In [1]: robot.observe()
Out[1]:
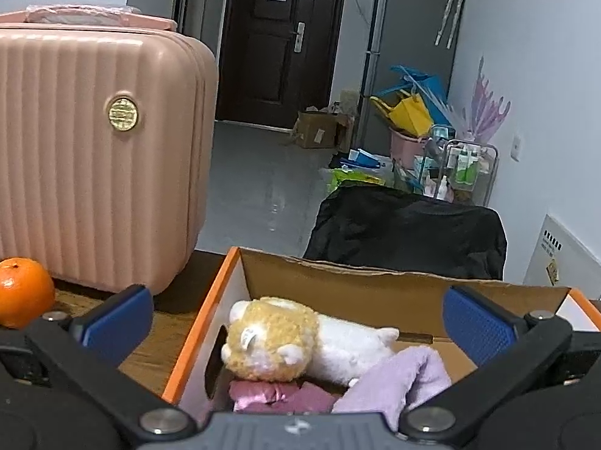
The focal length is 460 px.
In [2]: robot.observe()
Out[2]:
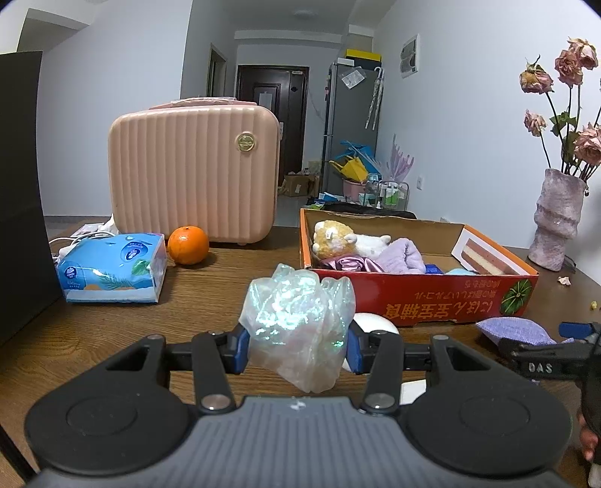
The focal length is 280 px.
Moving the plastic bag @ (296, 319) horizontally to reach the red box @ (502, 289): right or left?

right

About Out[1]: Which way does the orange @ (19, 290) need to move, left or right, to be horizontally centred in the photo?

right

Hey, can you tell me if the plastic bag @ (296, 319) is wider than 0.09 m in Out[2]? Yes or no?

no

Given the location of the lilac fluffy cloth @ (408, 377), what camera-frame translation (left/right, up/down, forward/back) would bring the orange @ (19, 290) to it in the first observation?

0.284 m to the right, then 0.034 m down, then 0.047 m back

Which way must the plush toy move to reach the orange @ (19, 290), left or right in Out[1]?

left

